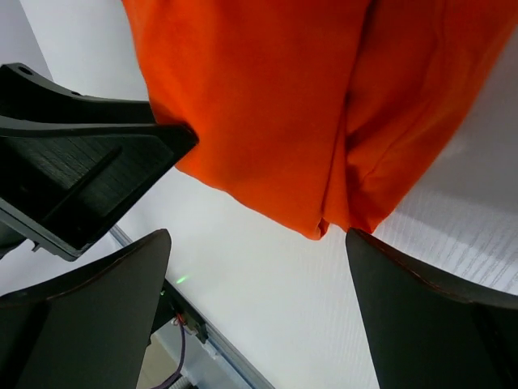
Question: L/R offset to the orange cloth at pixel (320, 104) from the tips?
Answer: 2.6 cm to the right.

Question: Going 4 cm along the direction the fingers point: short of the orange cloth still? True or false?
Answer: False.

